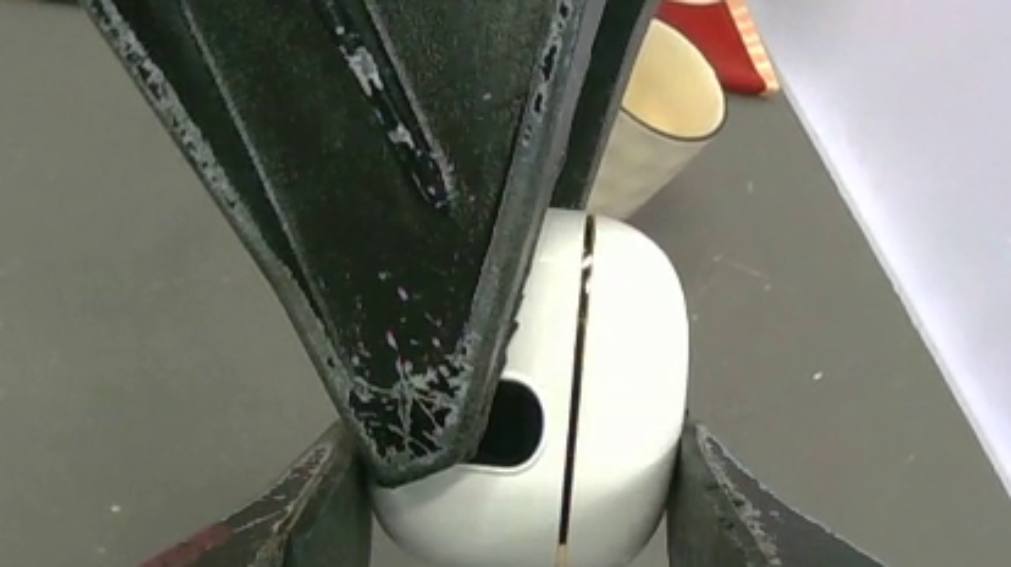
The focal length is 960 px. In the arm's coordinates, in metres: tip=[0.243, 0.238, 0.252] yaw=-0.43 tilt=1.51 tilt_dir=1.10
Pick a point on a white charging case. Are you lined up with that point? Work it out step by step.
White charging case: at (560, 497)
Spot straight below the gripper: (527, 445)
Offset right in the picture ≈ -0.005 m, after correcting for the viewing angle (in raw pixels, the point is right of the landing spot)
Offset up in the picture ≈ -0.016 m
Picture right, in the arm's axes = (cos(yaw), sin(yaw)) = (cos(-0.43), sin(-0.43)) = (0.909, -0.417)
Picture up, in the arm's axes = (-sin(yaw), cos(yaw)) = (0.417, 0.909)
Move = offset right · picture right + offset up · picture up = -0.005 · (0.909, -0.417) + (-0.016) · (0.417, 0.909) = (-0.011, -0.012) m
New position = tip + move = (0.243, 0.238) + (-0.011, -0.012) = (0.232, 0.226) m
Length of the move = √((-0.011)² + (-0.012)²) = 0.016 m
Lined up (within 0.02 m)? 0.016 < 0.02, so yes
